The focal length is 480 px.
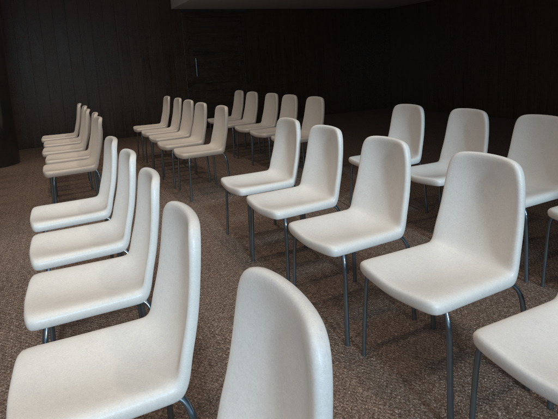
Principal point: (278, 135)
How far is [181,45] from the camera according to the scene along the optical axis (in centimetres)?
969

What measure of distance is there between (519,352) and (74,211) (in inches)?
103

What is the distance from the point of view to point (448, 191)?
2146mm

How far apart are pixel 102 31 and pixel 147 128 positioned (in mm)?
3143

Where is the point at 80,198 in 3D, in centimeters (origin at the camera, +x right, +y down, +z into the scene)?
(-211, 67, 508)

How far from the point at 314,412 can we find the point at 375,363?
1488 mm

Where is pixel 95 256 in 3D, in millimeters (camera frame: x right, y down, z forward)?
(-892, 586, 2324)

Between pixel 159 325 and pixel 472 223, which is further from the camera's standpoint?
pixel 472 223

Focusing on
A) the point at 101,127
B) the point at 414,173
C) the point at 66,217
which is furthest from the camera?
the point at 101,127

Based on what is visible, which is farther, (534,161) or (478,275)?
(534,161)

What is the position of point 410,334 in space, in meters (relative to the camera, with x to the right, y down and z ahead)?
(0.63, 0.95, 2.29)

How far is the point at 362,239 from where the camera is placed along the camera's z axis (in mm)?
2260

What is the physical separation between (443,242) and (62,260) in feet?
5.79

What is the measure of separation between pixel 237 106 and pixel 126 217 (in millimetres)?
5426

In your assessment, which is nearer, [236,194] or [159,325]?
[159,325]

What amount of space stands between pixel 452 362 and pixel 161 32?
8813mm

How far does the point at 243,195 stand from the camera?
10.7 ft

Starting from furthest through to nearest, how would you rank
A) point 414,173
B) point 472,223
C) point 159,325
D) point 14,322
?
point 414,173, point 14,322, point 472,223, point 159,325

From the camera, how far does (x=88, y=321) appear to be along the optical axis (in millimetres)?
2568

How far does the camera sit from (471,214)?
6.80 feet

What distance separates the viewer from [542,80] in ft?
27.6

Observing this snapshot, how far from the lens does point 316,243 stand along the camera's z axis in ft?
7.45

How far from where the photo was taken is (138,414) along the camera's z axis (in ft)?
4.09
